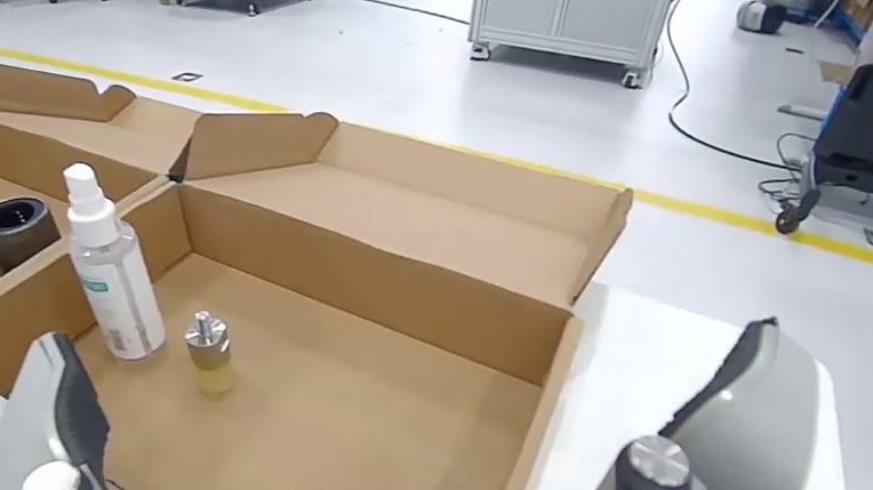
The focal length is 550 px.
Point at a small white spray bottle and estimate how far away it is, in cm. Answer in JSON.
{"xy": [104, 246], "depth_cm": 32.9}
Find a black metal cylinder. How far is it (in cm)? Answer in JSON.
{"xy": [13, 230], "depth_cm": 38.2}
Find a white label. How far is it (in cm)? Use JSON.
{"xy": [119, 292], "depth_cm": 34.9}
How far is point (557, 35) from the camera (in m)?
2.850
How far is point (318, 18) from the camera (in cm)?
368.0
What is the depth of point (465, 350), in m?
0.391
